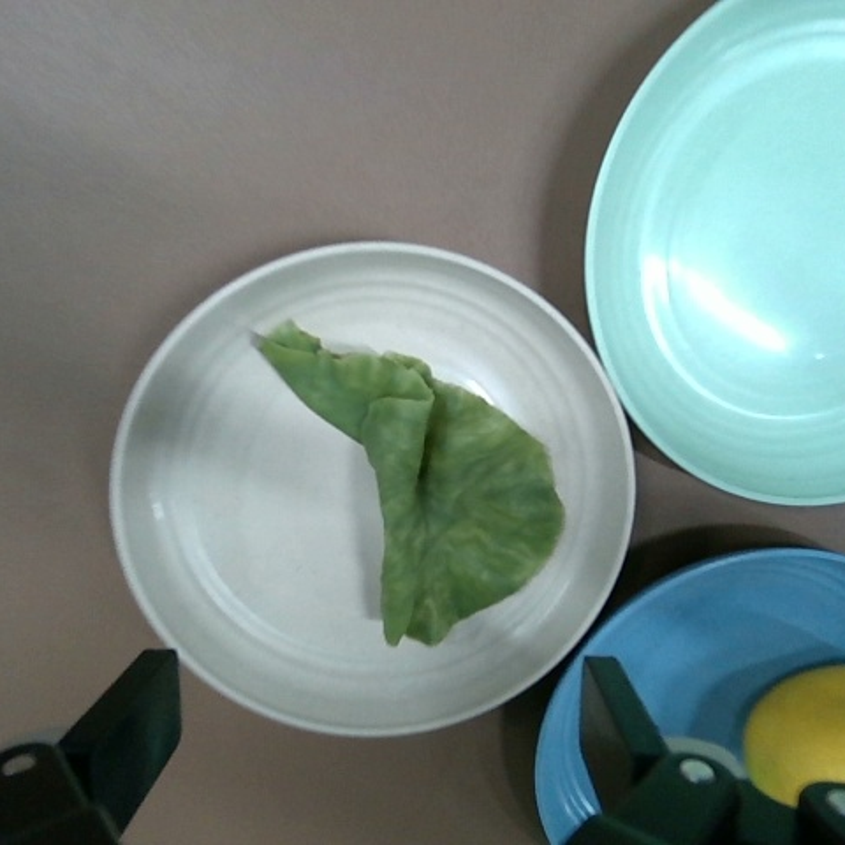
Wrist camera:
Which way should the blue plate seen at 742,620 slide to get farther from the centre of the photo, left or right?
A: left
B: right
B
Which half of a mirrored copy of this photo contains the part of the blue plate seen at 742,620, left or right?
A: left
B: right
A
